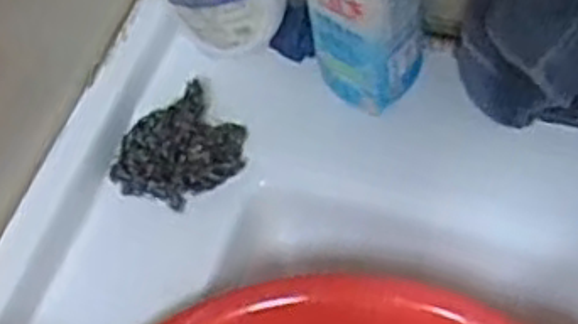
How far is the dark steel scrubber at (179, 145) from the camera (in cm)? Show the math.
Opposite edges: (126, 196), (228, 122)
Actual span ~ 8.6 cm
Apparent span = sqrt((228 - 126)**2 + (196 - 122)**2) = 126 px
Focal length ~ 1010 px
Distance from the camera = focal length * actual span / apparent span = 1010 * 8.6 / 126 = 68.9 cm
